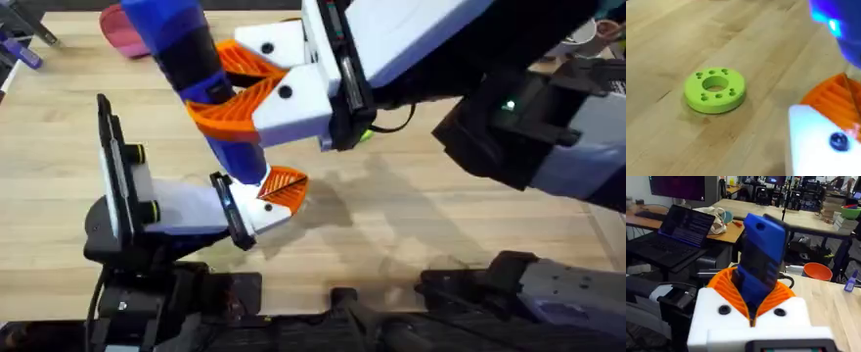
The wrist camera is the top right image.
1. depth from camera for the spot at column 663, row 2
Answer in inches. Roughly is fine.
28
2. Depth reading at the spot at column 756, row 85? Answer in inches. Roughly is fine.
18
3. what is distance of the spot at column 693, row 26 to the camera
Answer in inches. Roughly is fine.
24
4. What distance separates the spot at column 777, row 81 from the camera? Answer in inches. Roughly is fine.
18
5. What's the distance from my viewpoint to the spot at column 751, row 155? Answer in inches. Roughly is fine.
14
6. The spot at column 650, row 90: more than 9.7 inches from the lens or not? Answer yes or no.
yes
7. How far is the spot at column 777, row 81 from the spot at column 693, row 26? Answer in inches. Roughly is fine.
10
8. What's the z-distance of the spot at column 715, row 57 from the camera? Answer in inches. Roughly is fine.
20
